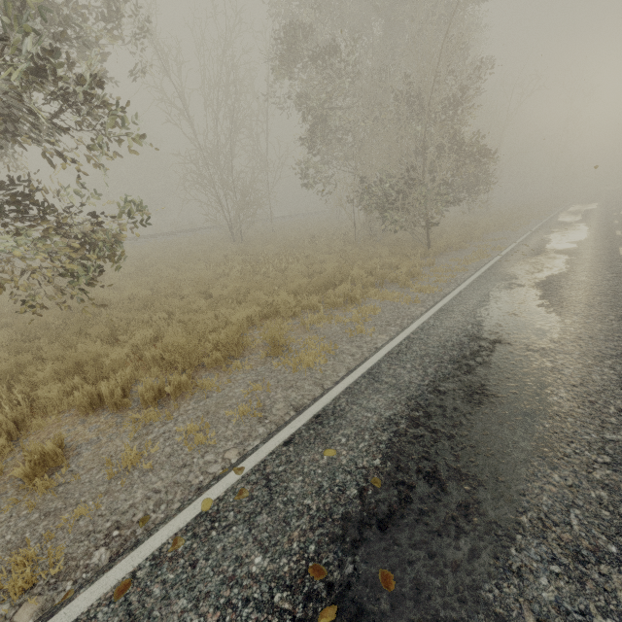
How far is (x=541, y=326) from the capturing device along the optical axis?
20.0 feet

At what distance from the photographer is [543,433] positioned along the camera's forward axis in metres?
3.52

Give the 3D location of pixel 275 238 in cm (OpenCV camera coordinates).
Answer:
(-255, -521, 2236)

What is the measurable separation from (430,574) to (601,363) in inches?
173

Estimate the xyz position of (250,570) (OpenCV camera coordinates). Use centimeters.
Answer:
(-49, 208, 249)

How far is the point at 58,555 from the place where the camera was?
2854 mm

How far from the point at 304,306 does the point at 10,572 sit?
22.9 feet

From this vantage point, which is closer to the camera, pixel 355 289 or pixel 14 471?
pixel 14 471

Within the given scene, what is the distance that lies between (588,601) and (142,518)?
3.72m

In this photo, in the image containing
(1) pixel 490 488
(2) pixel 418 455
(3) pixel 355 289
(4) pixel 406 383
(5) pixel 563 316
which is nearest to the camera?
(1) pixel 490 488

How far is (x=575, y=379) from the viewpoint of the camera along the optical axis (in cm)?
441

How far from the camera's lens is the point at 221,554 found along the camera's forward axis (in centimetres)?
264

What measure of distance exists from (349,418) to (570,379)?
322cm

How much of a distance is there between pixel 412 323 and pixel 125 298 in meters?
9.40

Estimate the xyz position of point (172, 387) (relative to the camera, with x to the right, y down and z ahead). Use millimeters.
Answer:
(-2294, 1264, 5152)

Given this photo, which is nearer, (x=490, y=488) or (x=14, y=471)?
(x=490, y=488)

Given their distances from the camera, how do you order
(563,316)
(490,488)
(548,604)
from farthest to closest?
(563,316), (490,488), (548,604)

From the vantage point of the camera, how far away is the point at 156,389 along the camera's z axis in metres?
5.14

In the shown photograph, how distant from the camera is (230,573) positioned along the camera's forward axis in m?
2.49

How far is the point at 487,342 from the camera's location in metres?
5.70

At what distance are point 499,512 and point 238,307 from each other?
25.0 ft

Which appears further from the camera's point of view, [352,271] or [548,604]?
[352,271]

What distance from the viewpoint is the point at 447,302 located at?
26.3 feet
